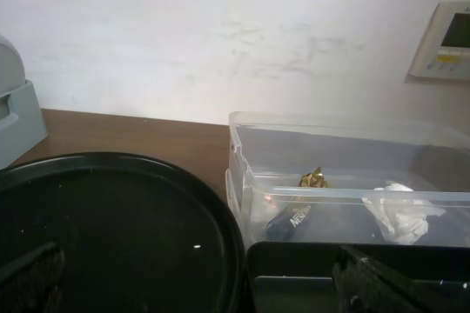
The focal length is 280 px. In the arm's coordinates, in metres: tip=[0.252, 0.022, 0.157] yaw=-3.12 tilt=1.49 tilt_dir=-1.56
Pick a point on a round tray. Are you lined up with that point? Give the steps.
Round tray: at (95, 226)
Spot straight below the gripper: below the image
Offset right in the image ≈ -0.111 m
Offset up in the image ≈ 0.182 m
Image right, in the arm's axes = (cos(yaw), sin(yaw)) = (cos(-3.12), sin(-3.12)) = (-1.000, -0.022)
Image up, in the arm's axes = (-sin(yaw), cos(yaw)) = (0.022, -1.000)
Move = offset right × image right + offset up × image up = -0.111 × (-1.000, -0.022) + 0.182 × (0.022, -1.000) = (0.115, -0.180) m
New position = tip + move = (0.252, 0.022) + (0.115, -0.180) = (0.367, -0.158) m
Distance to move = √(0.115² + (-0.180)²) = 0.214 m
Lined up (within 0.02 m)? 0.214 ≥ 0.02, so no
